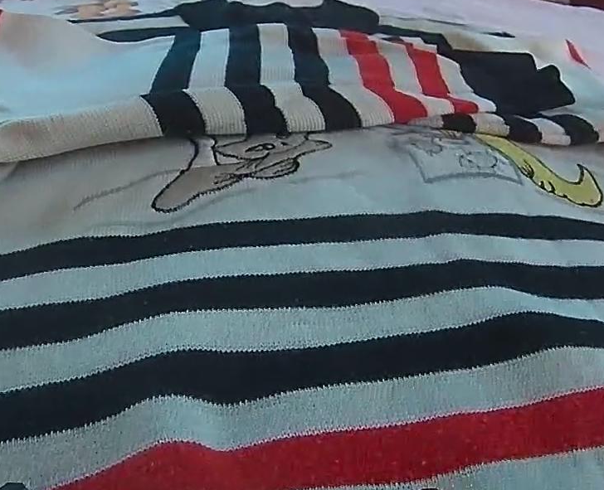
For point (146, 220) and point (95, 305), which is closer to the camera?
point (95, 305)

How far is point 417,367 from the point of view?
0.590 ft

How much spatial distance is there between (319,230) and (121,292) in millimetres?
80

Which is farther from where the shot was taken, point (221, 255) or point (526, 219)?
point (526, 219)

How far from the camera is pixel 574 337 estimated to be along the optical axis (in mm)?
199

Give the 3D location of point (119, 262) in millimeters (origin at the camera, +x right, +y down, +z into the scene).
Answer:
(-62, 5, 206)

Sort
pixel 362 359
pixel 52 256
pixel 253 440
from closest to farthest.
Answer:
pixel 253 440 → pixel 362 359 → pixel 52 256

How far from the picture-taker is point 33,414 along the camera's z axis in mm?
149

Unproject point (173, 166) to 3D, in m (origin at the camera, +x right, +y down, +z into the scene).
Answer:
(-0.054, -0.035, 0.261)

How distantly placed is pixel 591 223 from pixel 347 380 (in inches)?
6.92

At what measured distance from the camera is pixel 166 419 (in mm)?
149

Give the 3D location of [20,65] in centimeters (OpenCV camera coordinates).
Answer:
(-15.7, -10.9, 32.0)

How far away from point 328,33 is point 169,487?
0.328 meters

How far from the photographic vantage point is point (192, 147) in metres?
0.276

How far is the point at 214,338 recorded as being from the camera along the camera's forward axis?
17.8 cm

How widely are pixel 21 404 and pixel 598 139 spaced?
1.105 ft

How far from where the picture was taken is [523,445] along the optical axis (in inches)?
6.36

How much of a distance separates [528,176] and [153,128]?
186mm

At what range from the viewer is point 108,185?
0.244 meters

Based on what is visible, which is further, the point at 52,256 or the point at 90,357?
the point at 52,256

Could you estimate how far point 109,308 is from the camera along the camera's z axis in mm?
186

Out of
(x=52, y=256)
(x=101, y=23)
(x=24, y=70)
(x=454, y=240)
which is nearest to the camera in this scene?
(x=52, y=256)

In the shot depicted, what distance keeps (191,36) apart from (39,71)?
0.103 metres
